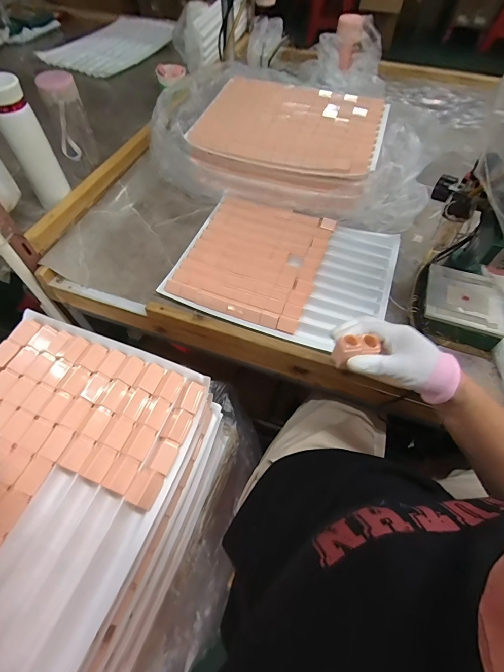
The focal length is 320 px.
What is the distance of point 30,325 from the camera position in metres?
0.461

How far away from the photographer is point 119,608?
359 millimetres

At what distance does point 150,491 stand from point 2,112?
62.7cm

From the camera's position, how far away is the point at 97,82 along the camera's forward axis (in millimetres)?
981

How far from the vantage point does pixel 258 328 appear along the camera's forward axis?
21.55 inches

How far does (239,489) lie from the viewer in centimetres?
66.5

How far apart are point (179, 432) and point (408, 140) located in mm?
746

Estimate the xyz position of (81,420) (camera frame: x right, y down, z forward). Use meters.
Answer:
(-0.204, 0.102, 0.387)

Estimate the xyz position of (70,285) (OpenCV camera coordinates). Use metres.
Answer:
(-0.338, -0.095, 0.601)

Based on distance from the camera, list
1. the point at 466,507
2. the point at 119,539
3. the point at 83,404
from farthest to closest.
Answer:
1. the point at 83,404
2. the point at 119,539
3. the point at 466,507

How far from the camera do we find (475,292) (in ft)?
1.786

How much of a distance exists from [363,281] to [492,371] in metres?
0.253

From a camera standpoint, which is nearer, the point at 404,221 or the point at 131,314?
the point at 131,314

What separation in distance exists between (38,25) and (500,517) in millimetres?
1826

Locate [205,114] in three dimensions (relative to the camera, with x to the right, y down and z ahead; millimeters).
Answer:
(-95, -451, 658)

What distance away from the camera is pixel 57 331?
0.457 metres

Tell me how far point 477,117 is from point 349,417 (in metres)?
0.855

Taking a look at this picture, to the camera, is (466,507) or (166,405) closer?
(466,507)

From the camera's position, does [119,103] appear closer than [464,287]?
No

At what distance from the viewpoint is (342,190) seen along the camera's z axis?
63.3 cm

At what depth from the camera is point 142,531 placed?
357mm

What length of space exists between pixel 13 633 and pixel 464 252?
79.0 cm

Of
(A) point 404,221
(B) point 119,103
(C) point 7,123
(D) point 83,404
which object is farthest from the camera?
(B) point 119,103
